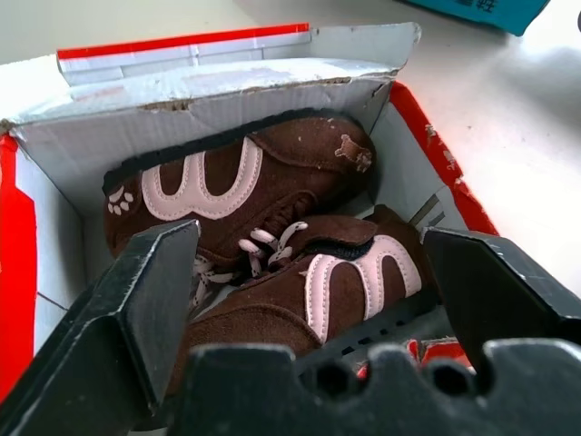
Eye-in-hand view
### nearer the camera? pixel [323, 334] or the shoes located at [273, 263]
Pixel [323, 334], it seems.

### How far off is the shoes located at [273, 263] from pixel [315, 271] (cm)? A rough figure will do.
Just about 3 centimeters.

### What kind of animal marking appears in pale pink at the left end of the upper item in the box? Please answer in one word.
Pawprint

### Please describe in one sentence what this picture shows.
A black gripper is positioned over an open white and red box containing a pair of brown shoes with pink trim, resting on a pale surface.

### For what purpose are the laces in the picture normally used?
Fastening shoes

